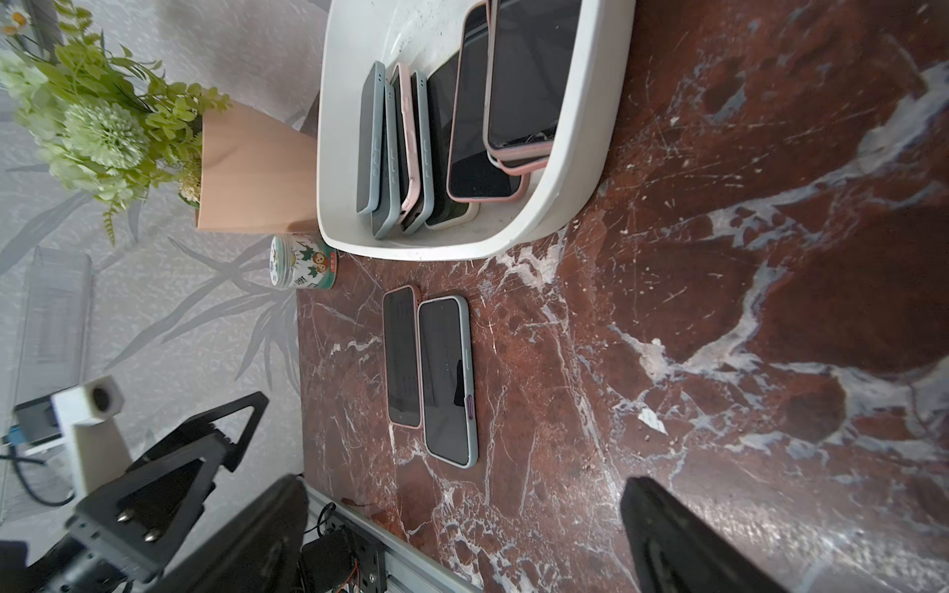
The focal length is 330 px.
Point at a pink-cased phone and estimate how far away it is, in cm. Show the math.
Location: (407, 107)
Edge pixels: (408, 67), (409, 210)
Span in pixels = sqrt((409 - 408)^2 + (210 - 67)^2) = 143 px
Physical span: about 14.6 cm
Distance = focal length * physical span / span in pixels = 330 * 14.6 / 143 = 33.7 cm
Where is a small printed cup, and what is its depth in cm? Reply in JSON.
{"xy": [301, 256], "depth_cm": 53.2}
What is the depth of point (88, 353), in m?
0.58
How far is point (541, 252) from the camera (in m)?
0.26
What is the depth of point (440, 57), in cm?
35.3
